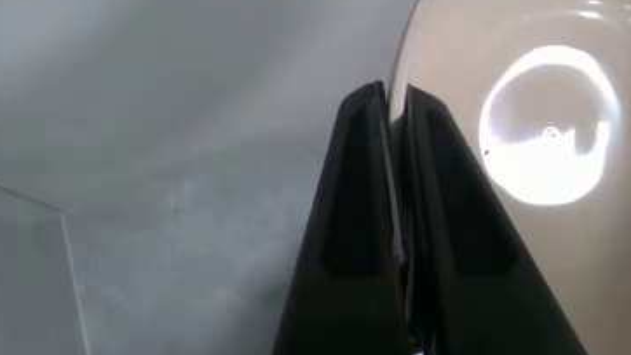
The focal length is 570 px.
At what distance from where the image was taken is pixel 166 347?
0.695m

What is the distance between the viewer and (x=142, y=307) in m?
0.700

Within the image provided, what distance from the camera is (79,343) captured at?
68.4 centimetres

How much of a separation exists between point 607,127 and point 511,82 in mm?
36

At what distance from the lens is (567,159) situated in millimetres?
177

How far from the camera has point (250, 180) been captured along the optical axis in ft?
2.425

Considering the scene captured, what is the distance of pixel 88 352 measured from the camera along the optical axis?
69.0 cm

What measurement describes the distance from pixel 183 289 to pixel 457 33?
2.022ft

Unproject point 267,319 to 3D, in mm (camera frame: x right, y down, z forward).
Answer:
(-56, 170, 711)

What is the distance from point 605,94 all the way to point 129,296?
0.635 meters

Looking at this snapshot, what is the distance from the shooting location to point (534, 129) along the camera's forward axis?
6.87 inches

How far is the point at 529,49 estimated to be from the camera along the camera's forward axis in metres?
0.166

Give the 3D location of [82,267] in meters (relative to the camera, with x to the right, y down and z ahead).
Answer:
(-0.276, 0.105, 0.707)

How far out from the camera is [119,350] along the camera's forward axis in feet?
2.264

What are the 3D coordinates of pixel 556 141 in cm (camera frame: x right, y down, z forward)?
(7.7, -1.1, 17.6)
